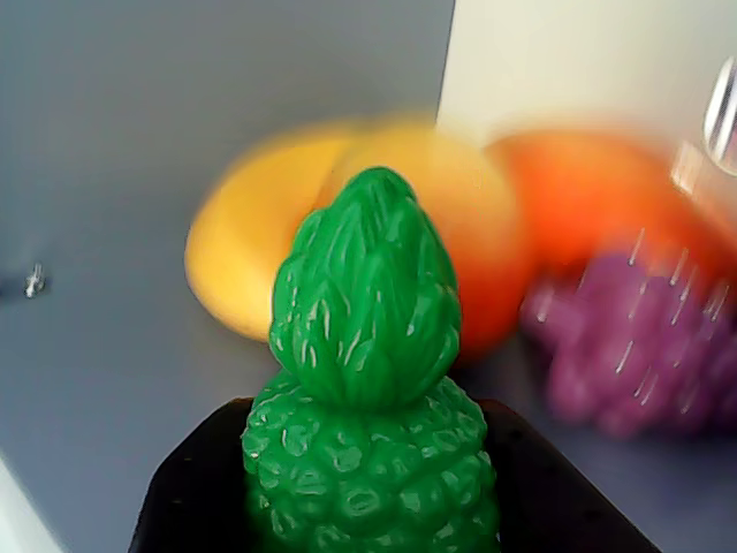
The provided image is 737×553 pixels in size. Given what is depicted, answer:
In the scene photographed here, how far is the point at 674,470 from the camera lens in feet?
0.654

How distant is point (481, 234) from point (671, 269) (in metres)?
0.052

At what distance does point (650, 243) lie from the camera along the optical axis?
0.208m

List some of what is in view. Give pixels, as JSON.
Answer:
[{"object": "green pineapple", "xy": [369, 380]}]

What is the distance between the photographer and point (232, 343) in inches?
8.90

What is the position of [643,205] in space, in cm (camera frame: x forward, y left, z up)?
(22.5, -7.5, 2.0)

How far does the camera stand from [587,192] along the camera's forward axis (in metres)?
0.230

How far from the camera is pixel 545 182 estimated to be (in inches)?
9.29

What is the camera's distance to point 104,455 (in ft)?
0.610

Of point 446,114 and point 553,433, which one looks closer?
point 553,433

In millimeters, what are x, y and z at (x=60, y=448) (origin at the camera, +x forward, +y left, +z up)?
(186, 85, -45)

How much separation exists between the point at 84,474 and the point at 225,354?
2.18 inches

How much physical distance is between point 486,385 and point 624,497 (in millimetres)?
50

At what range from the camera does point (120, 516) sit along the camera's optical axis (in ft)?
0.559

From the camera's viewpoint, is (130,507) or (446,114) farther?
(446,114)

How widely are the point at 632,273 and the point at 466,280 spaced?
0.043 meters

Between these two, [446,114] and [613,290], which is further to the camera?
[446,114]

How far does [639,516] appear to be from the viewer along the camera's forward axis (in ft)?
0.610
